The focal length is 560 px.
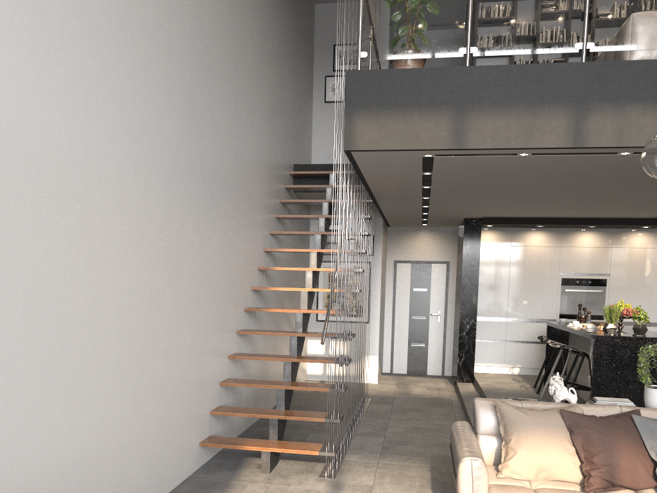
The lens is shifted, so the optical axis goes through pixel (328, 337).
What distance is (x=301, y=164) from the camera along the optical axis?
8335 mm

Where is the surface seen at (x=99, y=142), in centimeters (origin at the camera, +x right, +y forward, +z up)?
(-129, 317, 110)

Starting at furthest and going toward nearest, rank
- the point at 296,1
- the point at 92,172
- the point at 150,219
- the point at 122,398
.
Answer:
the point at 296,1 → the point at 150,219 → the point at 122,398 → the point at 92,172

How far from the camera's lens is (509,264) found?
28.9 ft

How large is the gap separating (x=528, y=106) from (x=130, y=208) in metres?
2.93

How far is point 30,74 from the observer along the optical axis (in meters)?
2.60

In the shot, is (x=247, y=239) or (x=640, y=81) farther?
(x=247, y=239)

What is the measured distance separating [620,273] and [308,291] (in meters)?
5.32

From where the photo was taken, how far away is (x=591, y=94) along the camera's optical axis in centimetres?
407

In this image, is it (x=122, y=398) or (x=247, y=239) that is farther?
(x=247, y=239)

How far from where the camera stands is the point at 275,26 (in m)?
6.63

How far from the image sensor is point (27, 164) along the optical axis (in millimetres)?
2605

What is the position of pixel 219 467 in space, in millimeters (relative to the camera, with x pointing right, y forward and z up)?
(-943, 4871, -1119)

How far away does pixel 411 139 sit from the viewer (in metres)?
4.30

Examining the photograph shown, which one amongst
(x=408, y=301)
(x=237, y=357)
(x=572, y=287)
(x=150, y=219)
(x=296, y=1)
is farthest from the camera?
(x=408, y=301)

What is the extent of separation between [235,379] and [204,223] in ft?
5.06

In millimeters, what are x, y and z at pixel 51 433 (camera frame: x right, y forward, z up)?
(-1408, 2849, -485)

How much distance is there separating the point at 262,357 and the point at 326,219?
7.82 feet

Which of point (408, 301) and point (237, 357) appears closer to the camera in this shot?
point (237, 357)

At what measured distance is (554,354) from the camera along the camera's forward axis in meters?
7.29

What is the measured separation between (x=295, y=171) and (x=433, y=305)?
12.4 feet

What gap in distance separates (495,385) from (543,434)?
4.38 m

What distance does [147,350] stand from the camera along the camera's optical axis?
3833mm
